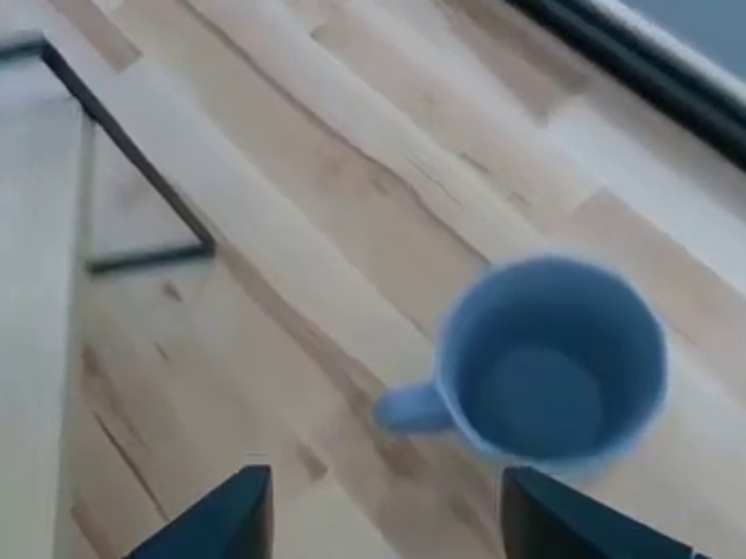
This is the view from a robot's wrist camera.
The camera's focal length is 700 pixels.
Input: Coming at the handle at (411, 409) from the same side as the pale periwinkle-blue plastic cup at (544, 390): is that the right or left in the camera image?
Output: right
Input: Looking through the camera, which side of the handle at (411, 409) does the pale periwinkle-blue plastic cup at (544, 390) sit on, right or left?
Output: right
